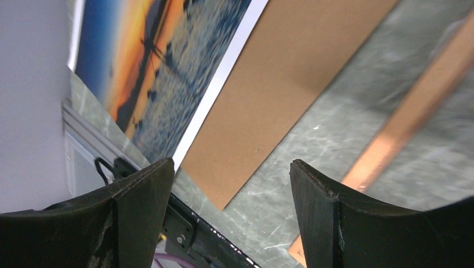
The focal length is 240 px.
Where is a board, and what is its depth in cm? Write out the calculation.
Pixel: (291, 90)
Endpoints: (242, 49), (309, 105)
Size in the image = √((309 - 242)² + (105 - 49)²) = 87 px
Actual size ≈ 8.8 cm
Depth = focal length · actual size / size in the image = 240 · 8.8 / 87 = 24.3 cm
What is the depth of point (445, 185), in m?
0.184
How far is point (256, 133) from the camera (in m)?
0.260
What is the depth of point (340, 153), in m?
0.222
